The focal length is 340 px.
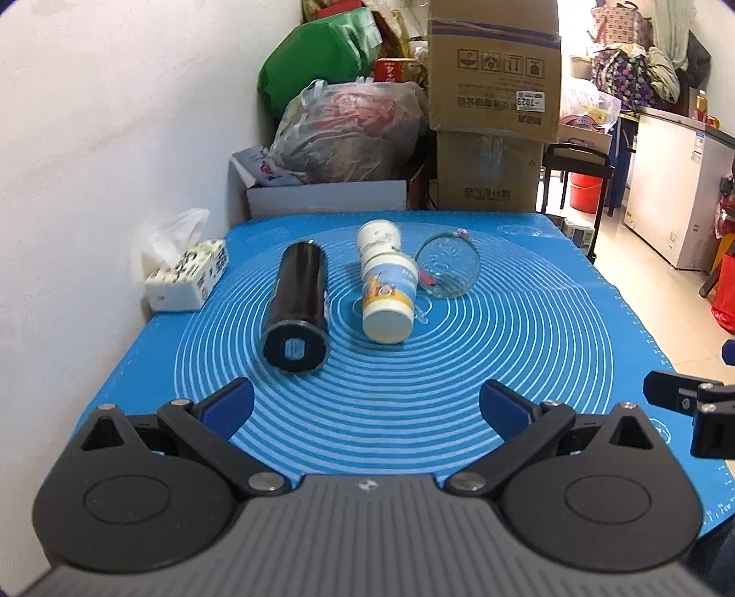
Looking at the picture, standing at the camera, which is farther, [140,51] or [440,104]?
[440,104]

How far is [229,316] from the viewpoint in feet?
1.42

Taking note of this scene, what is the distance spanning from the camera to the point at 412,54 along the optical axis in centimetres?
111.3

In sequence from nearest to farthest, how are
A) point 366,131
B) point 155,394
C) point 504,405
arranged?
point 504,405 < point 155,394 < point 366,131

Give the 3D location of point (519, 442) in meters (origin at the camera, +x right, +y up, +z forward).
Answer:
(0.036, -0.035, 0.072)

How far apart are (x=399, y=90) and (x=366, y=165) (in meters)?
0.23

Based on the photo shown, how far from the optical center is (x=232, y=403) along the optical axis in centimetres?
11.6

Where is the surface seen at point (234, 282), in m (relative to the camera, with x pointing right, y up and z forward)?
(-0.212, 0.025, 0.505)

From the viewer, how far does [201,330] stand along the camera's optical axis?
0.41 metres

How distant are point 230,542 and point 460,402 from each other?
28.3 cm

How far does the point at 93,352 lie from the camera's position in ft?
1.07

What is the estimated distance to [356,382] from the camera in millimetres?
329

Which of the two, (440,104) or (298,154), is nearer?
(440,104)

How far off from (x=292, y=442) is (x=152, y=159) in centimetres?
47.3

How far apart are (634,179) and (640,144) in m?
0.26

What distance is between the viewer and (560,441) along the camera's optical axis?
8.2 cm

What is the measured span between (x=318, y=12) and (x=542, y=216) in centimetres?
117.4

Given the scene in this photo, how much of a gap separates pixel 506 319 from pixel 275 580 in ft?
1.31

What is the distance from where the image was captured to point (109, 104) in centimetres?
31.0

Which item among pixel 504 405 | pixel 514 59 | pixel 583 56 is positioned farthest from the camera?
pixel 583 56

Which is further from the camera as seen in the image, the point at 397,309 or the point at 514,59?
the point at 514,59

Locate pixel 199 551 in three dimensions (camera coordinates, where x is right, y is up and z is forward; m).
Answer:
(-0.027, -0.040, 0.038)

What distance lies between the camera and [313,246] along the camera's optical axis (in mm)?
452
